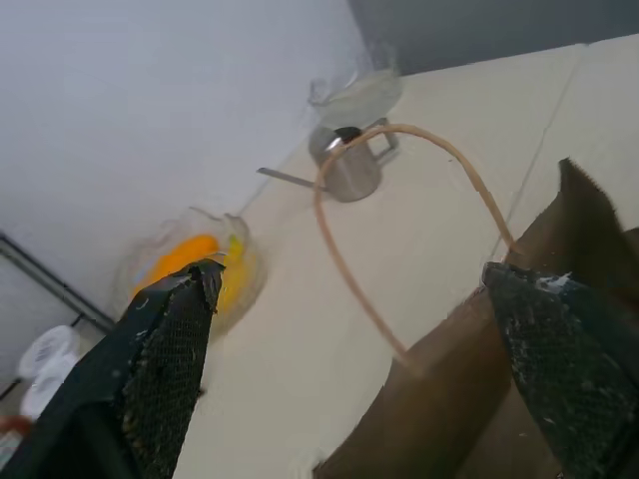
For the point at (190, 386) versus the point at (301, 147), closer to the camera is the point at (190, 386).
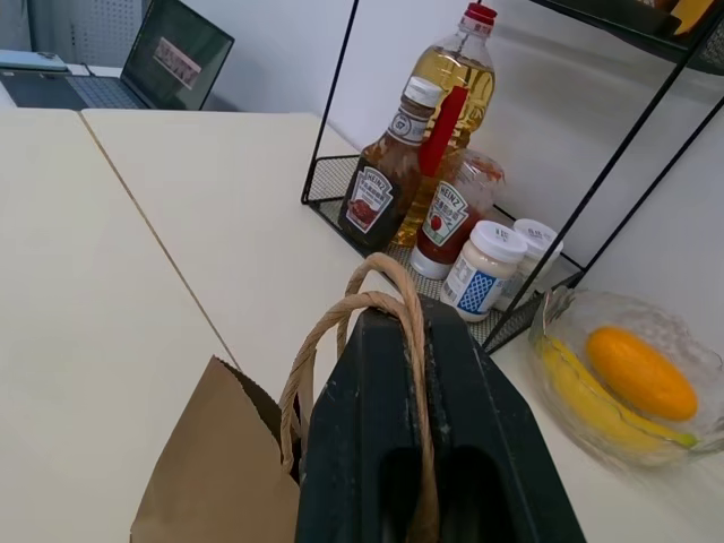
For the point at (76, 114) versus the point at (18, 402), closer to the camera is the point at (18, 402).
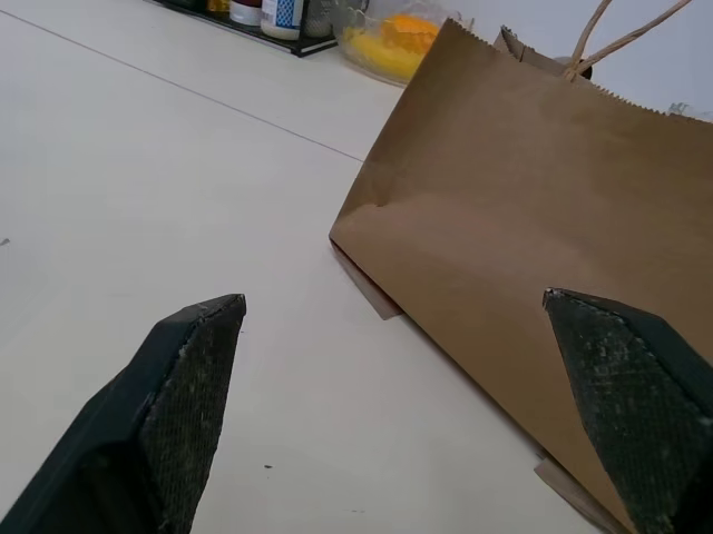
For the point at (694, 472) versus the point at (309, 35), closer to the camera is the point at (694, 472).
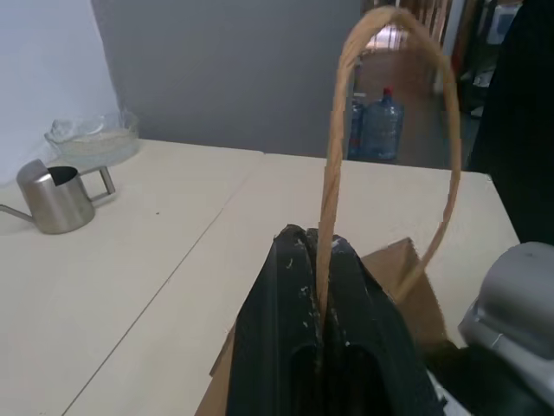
For the point at (155, 263) versus the point at (291, 238), closer to the camera is the point at (291, 238).
